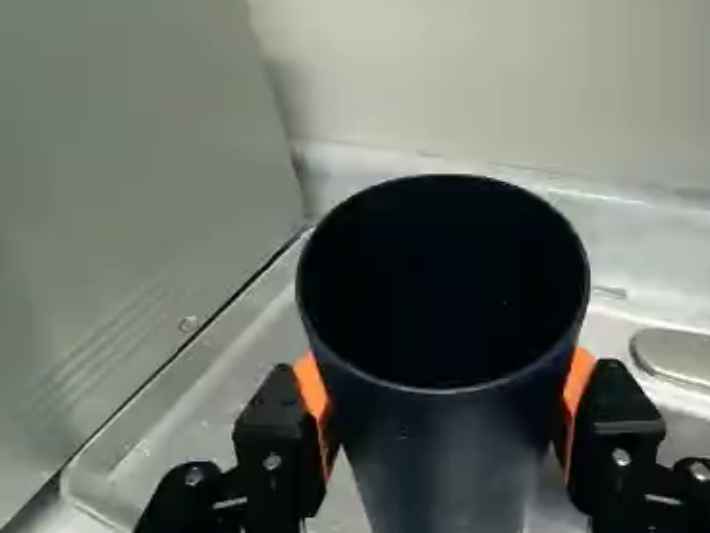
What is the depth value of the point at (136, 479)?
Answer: about 0.367 meters
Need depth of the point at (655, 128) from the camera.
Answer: about 0.345 meters
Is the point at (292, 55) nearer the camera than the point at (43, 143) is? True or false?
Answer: false
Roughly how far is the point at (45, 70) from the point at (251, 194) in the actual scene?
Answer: about 0.183 meters
